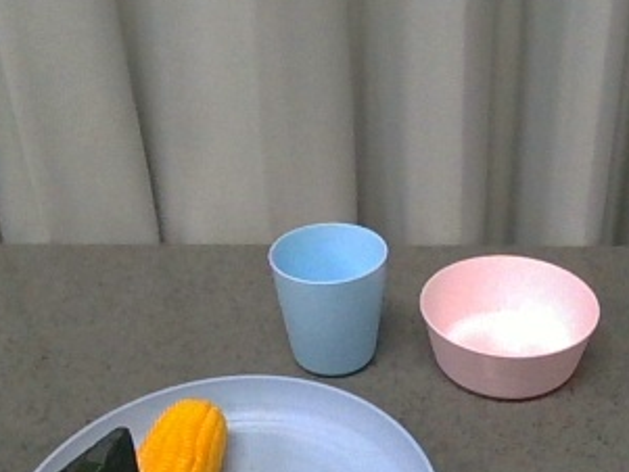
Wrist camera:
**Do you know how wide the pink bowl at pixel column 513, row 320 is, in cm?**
Around 11.3 cm across.

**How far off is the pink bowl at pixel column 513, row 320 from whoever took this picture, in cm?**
It's 60.4 cm away.

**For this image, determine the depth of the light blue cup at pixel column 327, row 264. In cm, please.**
The light blue cup at pixel column 327, row 264 sits about 57.9 cm away.

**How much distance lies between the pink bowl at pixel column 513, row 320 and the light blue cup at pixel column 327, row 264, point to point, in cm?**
14.1 cm or so.

